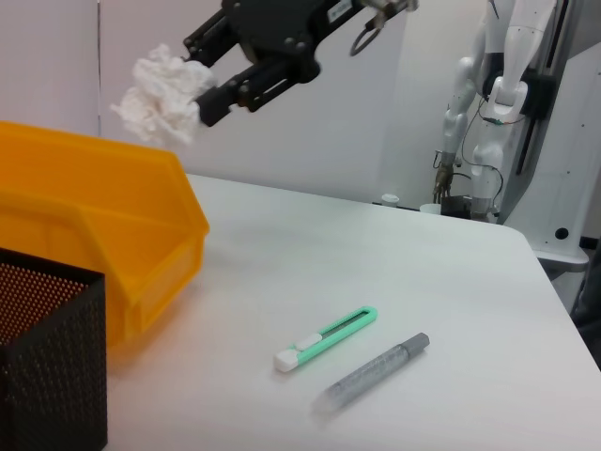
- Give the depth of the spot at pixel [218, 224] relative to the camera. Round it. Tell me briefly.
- Approximately 0.65m.
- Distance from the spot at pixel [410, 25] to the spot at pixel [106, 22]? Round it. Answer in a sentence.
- I'd say 1.99m.
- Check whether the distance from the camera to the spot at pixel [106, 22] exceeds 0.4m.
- Yes
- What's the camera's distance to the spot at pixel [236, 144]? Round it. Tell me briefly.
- 0.79m or so.
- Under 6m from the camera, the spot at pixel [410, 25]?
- Yes
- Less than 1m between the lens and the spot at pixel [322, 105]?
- Yes
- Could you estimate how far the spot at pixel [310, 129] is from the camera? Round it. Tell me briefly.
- 0.77m, roughly.
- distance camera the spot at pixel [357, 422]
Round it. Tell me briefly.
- 0.37m or so.
